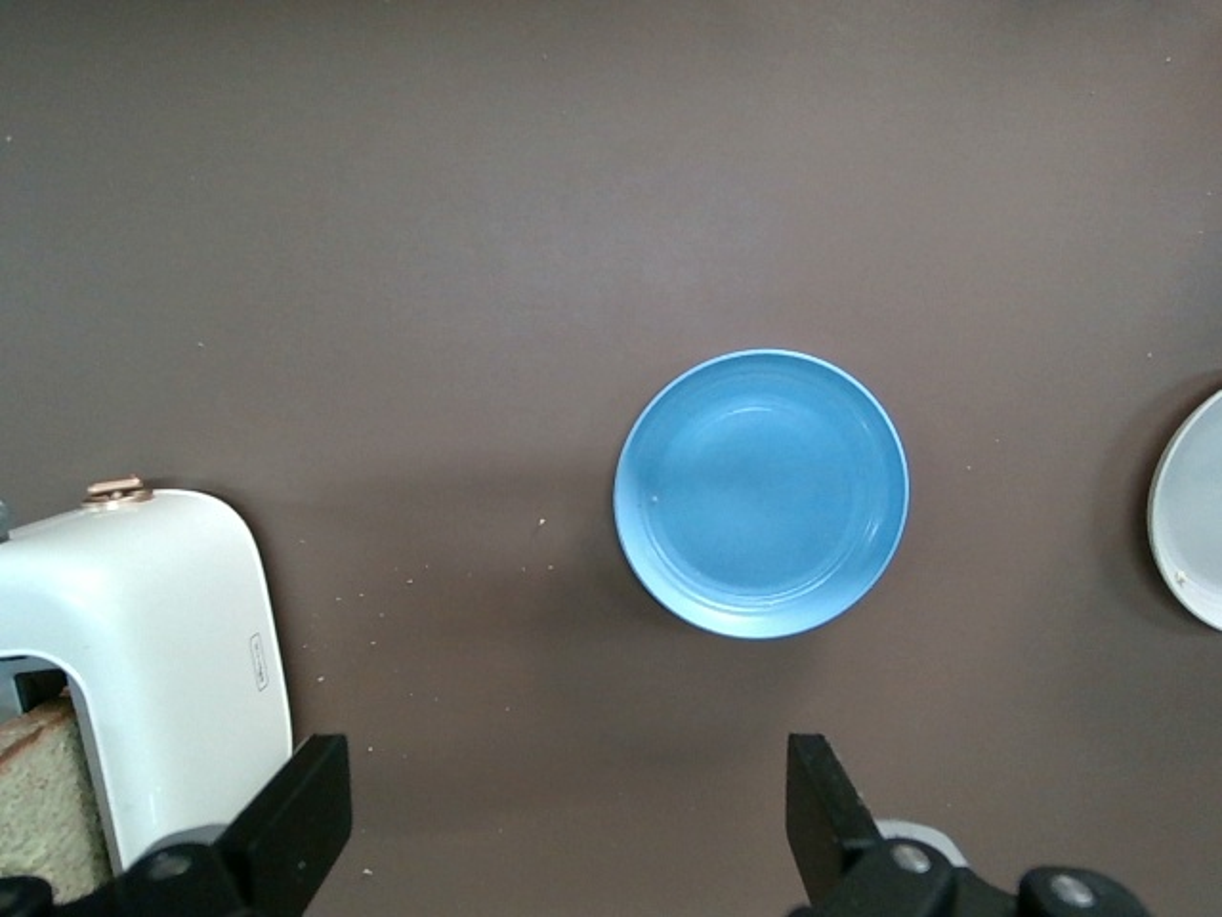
Q: Which direction of camera yaw, right or left, would bring the toaster closer to the middle of the image?
A: Left
Q: Which half of the photo would a careless crop have to discard to lose the toaster, left or right?
A: Left
